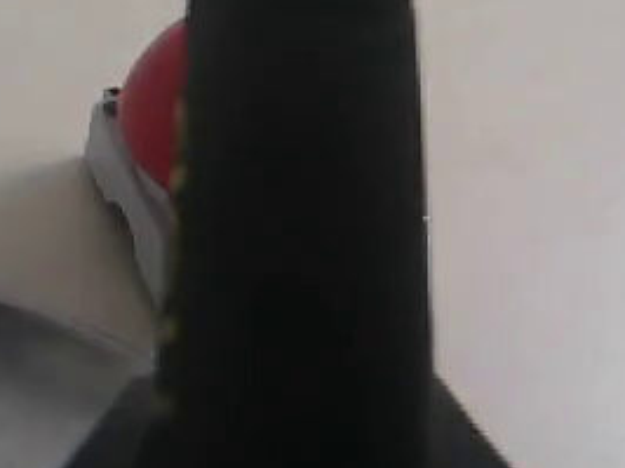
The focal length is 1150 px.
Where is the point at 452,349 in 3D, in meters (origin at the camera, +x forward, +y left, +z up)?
(0.351, -0.042, -0.034)

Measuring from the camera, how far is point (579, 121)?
17.79 inches

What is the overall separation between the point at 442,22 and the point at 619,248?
0.132 meters

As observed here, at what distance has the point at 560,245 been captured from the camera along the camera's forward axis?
0.397 metres

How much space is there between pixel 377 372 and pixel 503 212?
0.328 meters

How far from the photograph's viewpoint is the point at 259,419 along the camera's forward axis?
0.079 m

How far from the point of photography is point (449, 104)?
44.2cm

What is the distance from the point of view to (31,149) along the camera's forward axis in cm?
37.3

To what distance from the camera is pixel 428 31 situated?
18.71 inches

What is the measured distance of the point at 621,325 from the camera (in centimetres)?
37.5

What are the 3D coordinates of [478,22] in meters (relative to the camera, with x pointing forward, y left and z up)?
(0.488, -0.070, 0.090)

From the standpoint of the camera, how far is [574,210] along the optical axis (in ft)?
1.352

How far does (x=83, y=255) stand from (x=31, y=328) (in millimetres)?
38

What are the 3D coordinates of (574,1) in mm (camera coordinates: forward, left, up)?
(519, -118, 105)

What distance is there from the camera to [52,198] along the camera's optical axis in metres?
0.359
